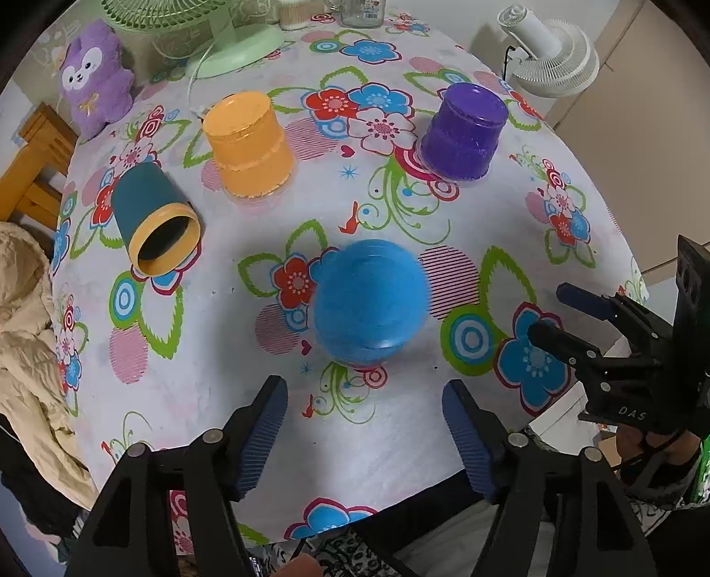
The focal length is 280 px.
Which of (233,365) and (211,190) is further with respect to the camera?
(211,190)

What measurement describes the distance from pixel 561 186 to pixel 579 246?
0.253 ft

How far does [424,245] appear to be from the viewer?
22.2cm

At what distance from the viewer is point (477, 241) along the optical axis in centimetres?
22.4

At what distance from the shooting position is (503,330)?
0.669 feet

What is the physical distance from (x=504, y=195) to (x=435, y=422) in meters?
0.217

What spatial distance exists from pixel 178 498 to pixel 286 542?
0.105 m

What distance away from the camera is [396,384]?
0.633ft

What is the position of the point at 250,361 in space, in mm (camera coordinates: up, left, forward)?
(-54, 78, 196)

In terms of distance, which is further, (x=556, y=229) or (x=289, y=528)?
(x=556, y=229)

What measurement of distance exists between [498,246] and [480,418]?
0.183 metres

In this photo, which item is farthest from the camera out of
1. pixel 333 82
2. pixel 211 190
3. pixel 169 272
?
pixel 333 82

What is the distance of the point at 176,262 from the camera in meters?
0.212

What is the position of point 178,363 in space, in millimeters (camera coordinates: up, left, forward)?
(-59, 145, 193)

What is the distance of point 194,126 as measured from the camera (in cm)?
26.2

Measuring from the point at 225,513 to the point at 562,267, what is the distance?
302 mm

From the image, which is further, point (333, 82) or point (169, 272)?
point (333, 82)

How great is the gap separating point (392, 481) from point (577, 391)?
3.766 ft

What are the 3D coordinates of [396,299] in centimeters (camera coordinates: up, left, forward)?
(-0.5, -1.9, 12.7)

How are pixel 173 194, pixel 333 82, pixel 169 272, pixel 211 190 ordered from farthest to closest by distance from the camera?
pixel 333 82 → pixel 211 190 → pixel 169 272 → pixel 173 194

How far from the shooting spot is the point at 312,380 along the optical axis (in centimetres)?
19.3

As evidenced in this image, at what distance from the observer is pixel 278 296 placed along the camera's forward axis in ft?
0.685

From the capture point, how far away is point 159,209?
16.9cm
